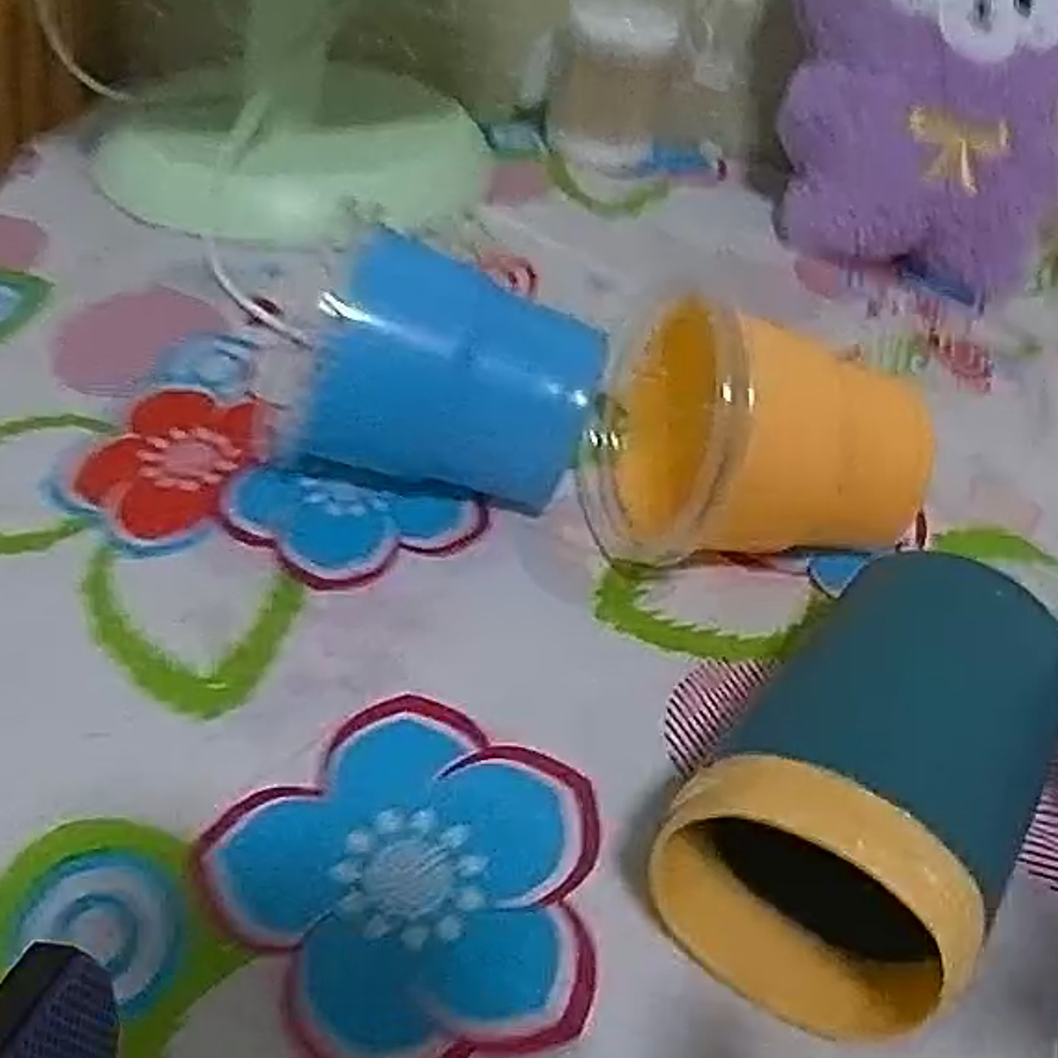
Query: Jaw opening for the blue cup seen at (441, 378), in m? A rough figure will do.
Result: About 0.07 m.
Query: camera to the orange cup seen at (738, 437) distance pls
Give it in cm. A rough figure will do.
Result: About 27 cm.
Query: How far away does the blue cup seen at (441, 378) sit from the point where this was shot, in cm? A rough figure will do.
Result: About 28 cm.
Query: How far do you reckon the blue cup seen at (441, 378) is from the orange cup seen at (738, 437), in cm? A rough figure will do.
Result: About 8 cm.
